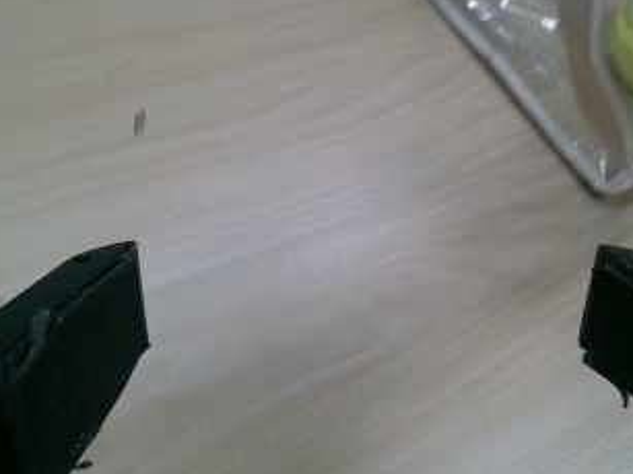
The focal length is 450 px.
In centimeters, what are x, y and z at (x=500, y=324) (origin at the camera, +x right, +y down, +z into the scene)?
(8.5, 4.1, 20.6)

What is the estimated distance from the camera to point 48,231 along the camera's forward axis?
20.5 centimetres

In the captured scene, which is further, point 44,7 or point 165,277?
point 44,7

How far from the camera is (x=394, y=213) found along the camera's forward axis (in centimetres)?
22.6

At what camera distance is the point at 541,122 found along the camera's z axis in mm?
257

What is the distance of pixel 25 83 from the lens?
239mm

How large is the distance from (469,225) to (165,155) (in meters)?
0.158

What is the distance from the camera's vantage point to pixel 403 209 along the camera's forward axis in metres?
0.228

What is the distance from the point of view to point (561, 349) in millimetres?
204

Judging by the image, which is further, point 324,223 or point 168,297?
point 324,223

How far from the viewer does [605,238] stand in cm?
23.3

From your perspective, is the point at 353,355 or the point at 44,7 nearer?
the point at 353,355

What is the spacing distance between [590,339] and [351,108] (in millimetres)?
193

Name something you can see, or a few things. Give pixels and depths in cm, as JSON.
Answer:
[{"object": "pouch", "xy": [607, 81], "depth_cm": 16.4}]

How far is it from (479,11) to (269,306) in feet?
0.791

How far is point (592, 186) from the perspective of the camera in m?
0.243

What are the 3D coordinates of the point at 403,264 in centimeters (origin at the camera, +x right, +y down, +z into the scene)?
(4.2, 1.3, 21.5)
